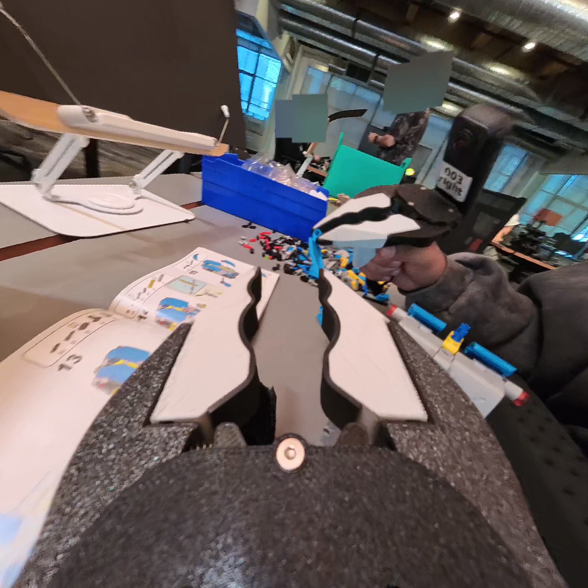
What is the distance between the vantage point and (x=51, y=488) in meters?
0.115

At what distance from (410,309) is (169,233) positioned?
0.368 m

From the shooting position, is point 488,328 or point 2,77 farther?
point 488,328

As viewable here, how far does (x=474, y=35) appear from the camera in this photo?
3816mm

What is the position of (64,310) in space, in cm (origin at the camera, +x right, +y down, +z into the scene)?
(-19.3, 1.4, 20.8)

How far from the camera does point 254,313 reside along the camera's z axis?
0.102m

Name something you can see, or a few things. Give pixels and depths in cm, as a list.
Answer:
- blue bin (261, 197): 52.7 cm
- blue panel (315, 258): 23.5 cm
- open instruction booklet (178, 295): 24.8 cm
- white stand (95, 203): 36.4 cm

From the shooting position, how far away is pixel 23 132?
101.06 inches

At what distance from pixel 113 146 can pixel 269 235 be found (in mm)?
4072

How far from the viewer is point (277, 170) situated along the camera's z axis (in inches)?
23.20

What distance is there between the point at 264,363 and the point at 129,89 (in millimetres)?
340

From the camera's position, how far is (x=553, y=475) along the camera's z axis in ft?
0.679

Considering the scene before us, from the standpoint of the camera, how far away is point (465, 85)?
449.2cm

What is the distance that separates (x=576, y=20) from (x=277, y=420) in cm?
429.2

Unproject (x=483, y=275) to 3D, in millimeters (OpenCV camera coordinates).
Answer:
(252, -25, 328)

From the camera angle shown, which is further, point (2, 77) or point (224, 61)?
point (224, 61)

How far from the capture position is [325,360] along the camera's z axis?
0.078 m

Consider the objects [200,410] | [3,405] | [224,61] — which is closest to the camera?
[200,410]
